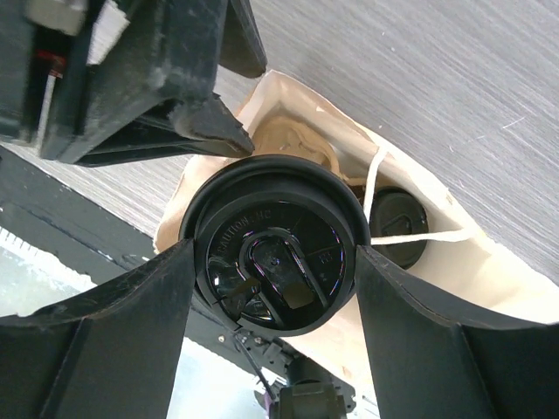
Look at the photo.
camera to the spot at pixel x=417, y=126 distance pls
It's roughly 0.428 m from the lens.

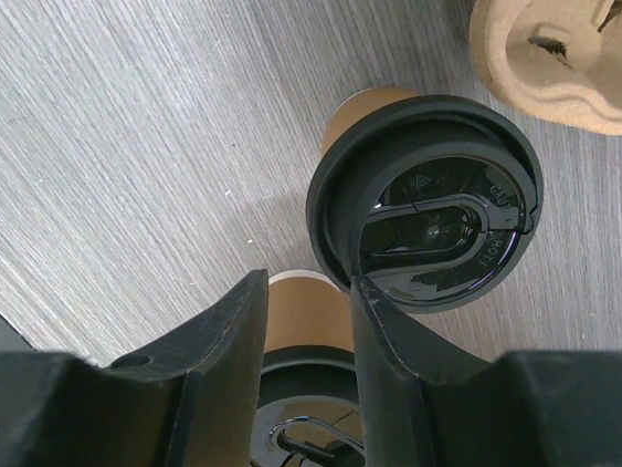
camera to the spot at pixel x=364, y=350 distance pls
It's roughly 0.102 m from the lens.

